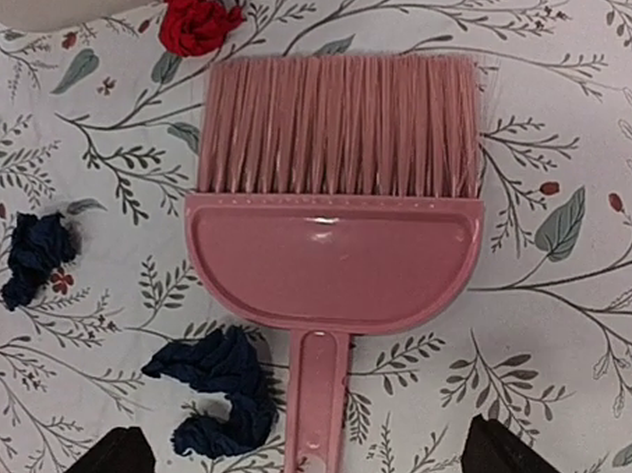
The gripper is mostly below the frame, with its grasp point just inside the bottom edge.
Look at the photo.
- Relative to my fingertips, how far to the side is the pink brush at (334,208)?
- right by 13 mm
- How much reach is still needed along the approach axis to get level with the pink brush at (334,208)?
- 102 mm
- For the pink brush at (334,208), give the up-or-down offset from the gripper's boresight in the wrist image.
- up by 10 mm
